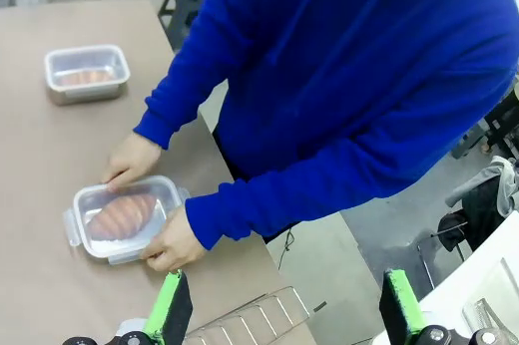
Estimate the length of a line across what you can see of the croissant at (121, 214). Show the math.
True size: about 7.7 cm
Opposite edges: (120, 196), (123, 238)
Size in the image = sqrt((123 - 120)^2 + (238 - 196)^2) = 42 px
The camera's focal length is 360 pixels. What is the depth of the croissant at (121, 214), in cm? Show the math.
Distance = focal length * true size / size in the image = 360 * 7.7 / 42 = 66.0 cm
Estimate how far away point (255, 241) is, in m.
0.737
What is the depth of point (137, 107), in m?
0.804
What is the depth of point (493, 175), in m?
1.734
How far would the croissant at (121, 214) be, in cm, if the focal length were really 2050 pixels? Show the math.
Distance = focal length * true size / size in the image = 2050 * 7.7 / 42 = 375.8 cm
